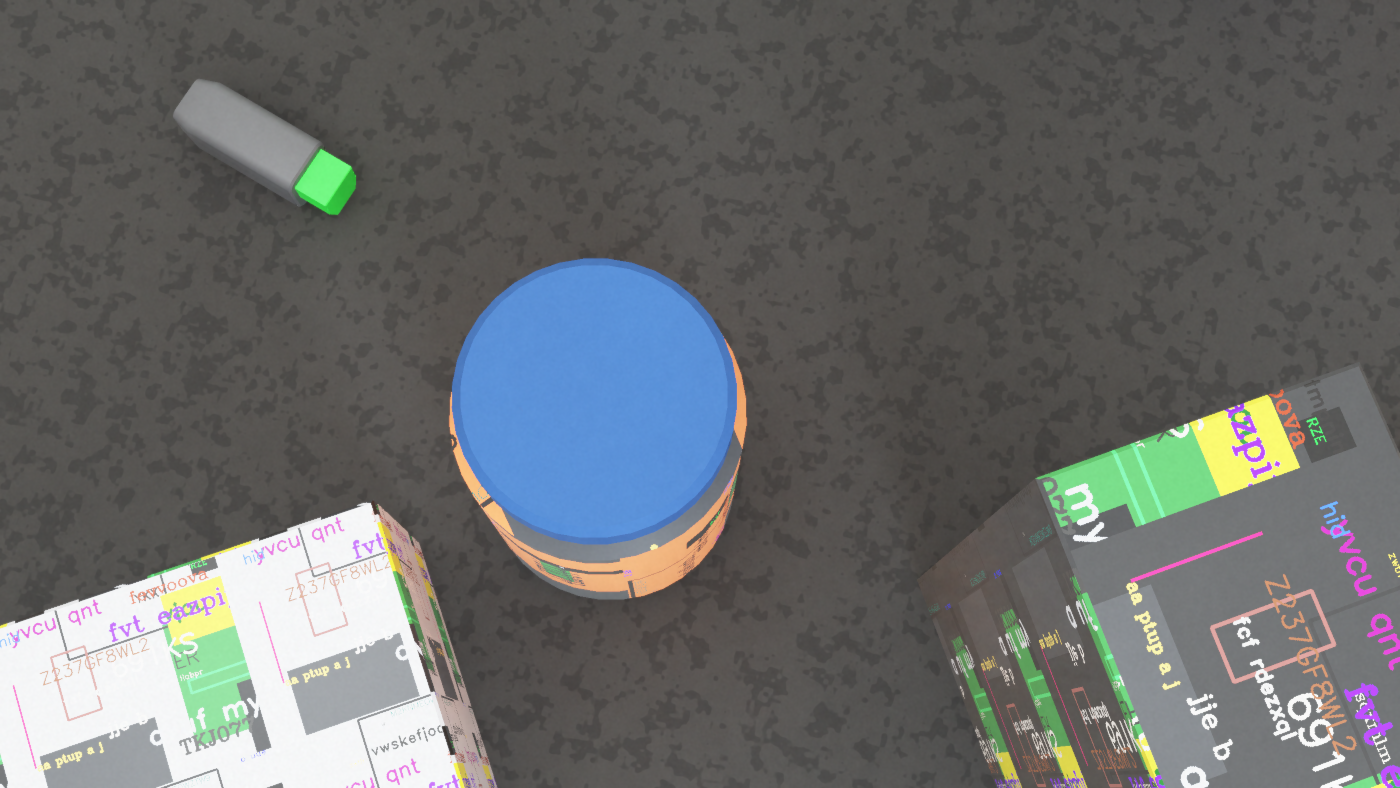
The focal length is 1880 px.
From the camera's point of view, is the jar @ (600, 426) or the plug @ (264, 147) farther away?

The plug

Camera-wise, the point at (30, 303) or the point at (209, 782), which is closer?

The point at (209, 782)

How far is the point at (733, 432) from me, looking through this camera in centimetres?

40.7 cm

is the point at (677, 344) behind the point at (152, 85) depth-wise
Write 1 for yes and 0 for no.

0

Where along the depth axis is the point at (150, 632), counting from the camera in centimetres?

41.4 cm

how far away is the point at (1073, 727) from the camera in this shot
[centimetres]

37.1 cm

In three-dimensional space, how far apart are the plug @ (264, 147) and the jar @ (600, 426) in centimetres?

16.3 cm

